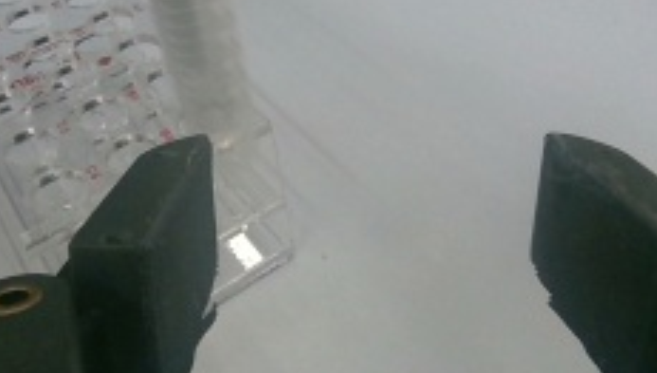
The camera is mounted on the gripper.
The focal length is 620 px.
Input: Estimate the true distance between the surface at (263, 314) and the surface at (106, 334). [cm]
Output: ~15.6 centimetres
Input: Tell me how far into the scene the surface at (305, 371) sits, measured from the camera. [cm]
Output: About 21.1 centimetres from the camera.
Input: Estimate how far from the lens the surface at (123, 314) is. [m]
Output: The surface at (123, 314) sits about 0.073 metres away.
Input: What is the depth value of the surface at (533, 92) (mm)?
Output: I'd say 298 millimetres.
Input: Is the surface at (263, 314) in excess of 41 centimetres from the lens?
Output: No.
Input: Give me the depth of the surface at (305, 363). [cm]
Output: It's roughly 21.3 centimetres from the lens.
